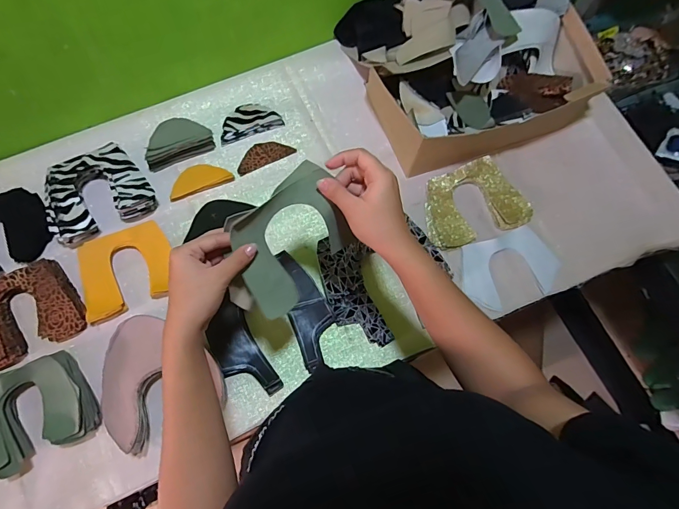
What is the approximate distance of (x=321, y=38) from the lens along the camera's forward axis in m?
0.769

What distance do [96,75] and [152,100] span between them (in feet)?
0.323

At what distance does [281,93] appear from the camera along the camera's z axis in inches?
28.80

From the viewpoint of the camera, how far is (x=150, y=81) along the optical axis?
0.633m

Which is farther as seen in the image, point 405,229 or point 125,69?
point 125,69

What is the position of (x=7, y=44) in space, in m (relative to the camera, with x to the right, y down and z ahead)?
(-0.453, -0.284, 0.493)

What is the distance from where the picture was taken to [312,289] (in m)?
0.580

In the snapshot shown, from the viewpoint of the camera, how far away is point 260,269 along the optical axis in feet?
1.317

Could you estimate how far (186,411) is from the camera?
333mm

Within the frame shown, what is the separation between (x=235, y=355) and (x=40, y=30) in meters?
0.518

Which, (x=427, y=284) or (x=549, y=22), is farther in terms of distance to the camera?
(x=549, y=22)

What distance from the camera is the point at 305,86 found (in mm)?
742

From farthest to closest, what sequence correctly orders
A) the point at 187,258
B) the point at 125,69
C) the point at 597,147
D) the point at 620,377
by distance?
the point at 620,377, the point at 597,147, the point at 125,69, the point at 187,258

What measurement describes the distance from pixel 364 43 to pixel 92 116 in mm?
504

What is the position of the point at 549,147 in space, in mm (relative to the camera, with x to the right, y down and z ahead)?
(380, -191, 753)

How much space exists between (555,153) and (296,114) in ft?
1.576

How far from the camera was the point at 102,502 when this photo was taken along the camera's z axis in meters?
0.487

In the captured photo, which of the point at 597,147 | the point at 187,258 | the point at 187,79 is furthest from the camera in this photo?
the point at 597,147

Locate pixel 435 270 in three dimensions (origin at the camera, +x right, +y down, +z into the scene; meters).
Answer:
(0.096, 0.018, 0.401)

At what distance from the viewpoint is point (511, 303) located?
645 millimetres

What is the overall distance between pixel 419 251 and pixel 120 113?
23.23 inches

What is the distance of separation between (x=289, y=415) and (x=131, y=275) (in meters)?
0.397

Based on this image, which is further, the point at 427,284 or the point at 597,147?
the point at 597,147
